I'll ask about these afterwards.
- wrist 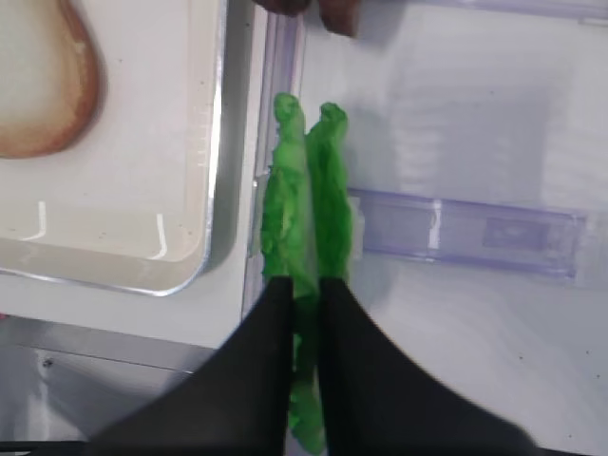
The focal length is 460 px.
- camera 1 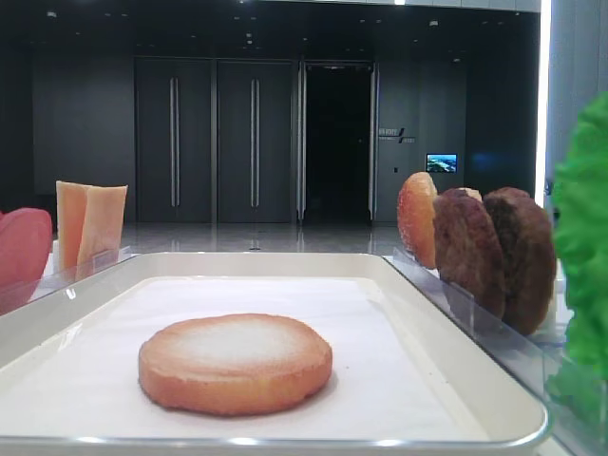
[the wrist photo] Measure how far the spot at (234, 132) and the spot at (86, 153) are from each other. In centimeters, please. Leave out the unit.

8.2

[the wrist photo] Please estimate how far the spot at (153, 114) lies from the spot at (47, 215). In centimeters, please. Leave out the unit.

8.6

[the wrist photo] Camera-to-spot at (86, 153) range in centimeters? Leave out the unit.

25.2

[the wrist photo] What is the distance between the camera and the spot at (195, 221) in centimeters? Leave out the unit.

25.4

